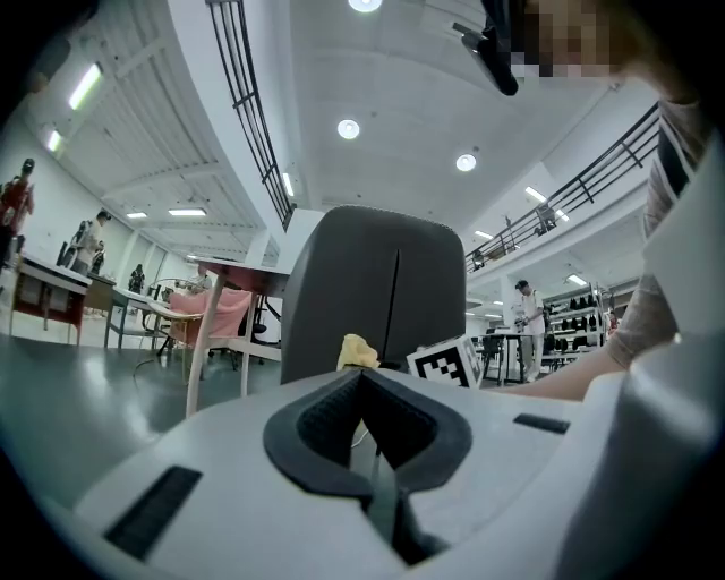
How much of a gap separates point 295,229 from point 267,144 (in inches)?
83.12

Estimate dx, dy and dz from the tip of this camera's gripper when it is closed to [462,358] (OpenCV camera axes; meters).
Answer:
(0.103, 0.024, 0.055)

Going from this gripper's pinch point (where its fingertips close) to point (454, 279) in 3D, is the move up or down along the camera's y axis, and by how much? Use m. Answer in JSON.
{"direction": "up", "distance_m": 0.072}

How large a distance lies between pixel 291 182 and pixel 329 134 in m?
2.474

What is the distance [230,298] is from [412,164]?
5931 millimetres

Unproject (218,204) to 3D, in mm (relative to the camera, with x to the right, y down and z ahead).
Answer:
(-2929, -1721, 2691)

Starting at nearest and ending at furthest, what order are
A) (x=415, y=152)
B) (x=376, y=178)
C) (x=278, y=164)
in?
(x=278, y=164)
(x=415, y=152)
(x=376, y=178)

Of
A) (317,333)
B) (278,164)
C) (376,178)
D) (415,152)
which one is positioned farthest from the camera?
(376,178)

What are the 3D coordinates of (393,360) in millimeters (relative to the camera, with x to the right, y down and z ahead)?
(59, 133, 297)

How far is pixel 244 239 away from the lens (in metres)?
3.800

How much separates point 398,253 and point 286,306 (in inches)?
9.80

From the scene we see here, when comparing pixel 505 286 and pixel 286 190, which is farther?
pixel 286 190

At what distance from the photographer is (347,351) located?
264 mm

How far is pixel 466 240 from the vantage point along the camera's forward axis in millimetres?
7319

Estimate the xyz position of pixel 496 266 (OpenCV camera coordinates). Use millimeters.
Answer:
(3620, -580, 3876)

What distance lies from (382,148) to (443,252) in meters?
5.737

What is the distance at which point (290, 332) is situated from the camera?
286 mm

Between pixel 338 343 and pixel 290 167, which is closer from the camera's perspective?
pixel 338 343

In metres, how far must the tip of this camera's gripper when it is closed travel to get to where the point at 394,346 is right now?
0.203

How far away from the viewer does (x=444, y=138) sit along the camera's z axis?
11.542 feet

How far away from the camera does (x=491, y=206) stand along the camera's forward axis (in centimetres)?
508.8

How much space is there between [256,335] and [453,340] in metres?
2.712

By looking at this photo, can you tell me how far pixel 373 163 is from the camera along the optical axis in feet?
16.019

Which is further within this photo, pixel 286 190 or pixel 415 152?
pixel 286 190

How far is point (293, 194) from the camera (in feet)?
19.852

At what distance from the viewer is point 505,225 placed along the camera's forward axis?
5.653 metres

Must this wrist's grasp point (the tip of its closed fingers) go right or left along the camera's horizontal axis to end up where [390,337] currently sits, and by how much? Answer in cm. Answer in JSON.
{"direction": "right", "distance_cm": 4.4}
